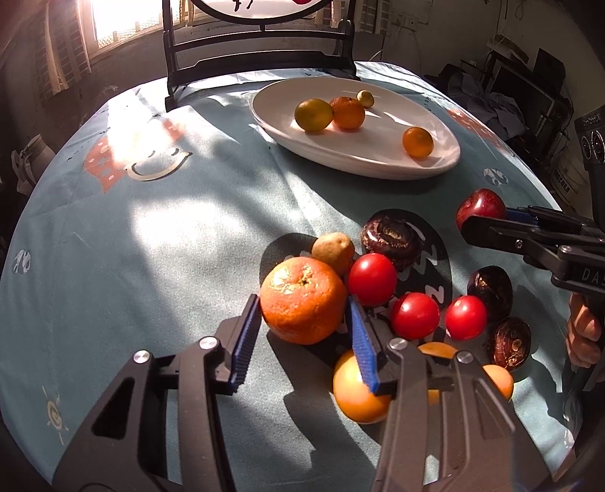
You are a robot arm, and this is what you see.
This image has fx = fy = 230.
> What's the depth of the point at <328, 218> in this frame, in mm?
around 173 mm
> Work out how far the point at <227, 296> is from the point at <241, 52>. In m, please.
around 1.025 m
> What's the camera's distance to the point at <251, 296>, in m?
around 0.114 m
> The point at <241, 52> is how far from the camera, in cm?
around 71.3 cm
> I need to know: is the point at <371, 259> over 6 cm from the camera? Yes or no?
yes
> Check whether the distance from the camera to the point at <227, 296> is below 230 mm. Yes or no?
yes
